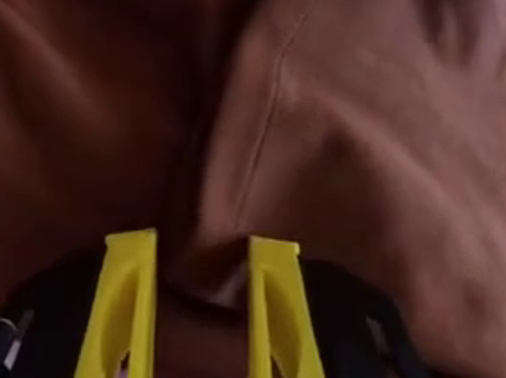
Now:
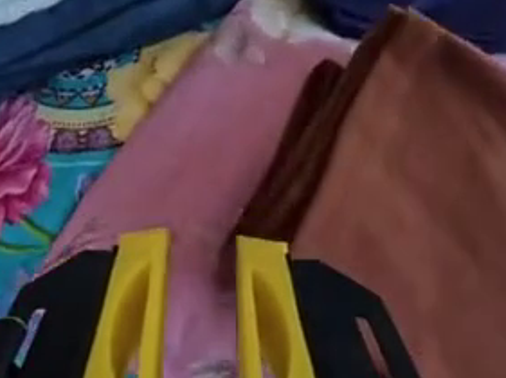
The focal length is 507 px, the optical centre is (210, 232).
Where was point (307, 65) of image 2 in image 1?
out of view
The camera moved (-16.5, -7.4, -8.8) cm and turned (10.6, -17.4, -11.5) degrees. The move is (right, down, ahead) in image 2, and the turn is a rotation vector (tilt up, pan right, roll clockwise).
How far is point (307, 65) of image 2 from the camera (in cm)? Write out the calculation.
Same point in image 1: out of view, so can't triangulate
Depth ≈ 38.2 cm
